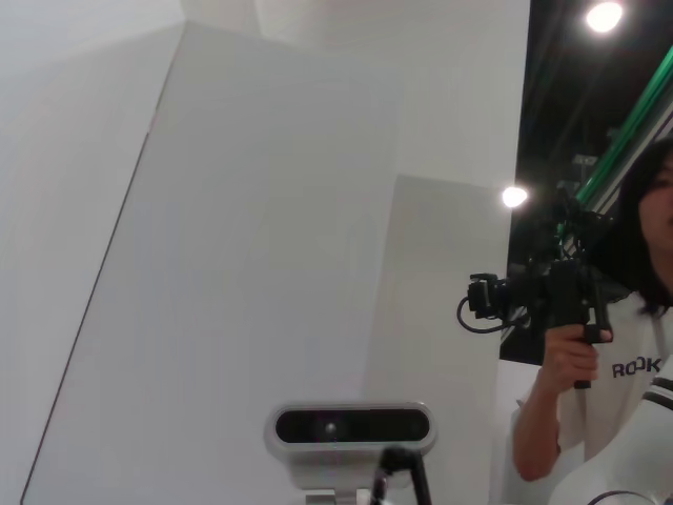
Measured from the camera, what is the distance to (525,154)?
200.51 inches

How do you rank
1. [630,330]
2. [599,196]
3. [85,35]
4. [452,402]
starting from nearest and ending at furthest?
[85,35] < [630,330] < [452,402] < [599,196]

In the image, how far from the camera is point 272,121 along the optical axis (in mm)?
996

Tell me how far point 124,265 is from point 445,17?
1.94 meters

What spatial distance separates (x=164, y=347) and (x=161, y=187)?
0.24m

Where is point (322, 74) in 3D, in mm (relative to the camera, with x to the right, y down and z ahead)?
(-12, -295, 1044)

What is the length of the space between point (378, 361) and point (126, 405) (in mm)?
1148

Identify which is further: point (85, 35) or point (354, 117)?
point (354, 117)

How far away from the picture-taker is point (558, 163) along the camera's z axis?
4.99 metres

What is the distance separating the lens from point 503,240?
2051mm

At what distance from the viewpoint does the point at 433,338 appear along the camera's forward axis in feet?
6.25

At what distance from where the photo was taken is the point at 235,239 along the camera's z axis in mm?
905

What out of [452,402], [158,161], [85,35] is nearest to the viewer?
[85,35]

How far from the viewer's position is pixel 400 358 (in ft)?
6.17

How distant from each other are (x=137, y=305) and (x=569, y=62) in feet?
12.68

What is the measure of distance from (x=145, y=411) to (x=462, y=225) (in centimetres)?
146.9

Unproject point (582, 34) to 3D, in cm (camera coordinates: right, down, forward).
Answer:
(148.7, -130.5, 381.1)

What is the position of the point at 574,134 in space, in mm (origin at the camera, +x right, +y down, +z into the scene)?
(1750, -867, 4612)

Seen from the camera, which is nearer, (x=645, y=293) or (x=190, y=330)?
(x=190, y=330)

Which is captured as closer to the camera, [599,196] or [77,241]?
[77,241]

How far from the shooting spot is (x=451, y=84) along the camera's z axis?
2.31 m

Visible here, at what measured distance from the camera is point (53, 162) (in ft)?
2.41

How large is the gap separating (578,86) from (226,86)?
3726 mm
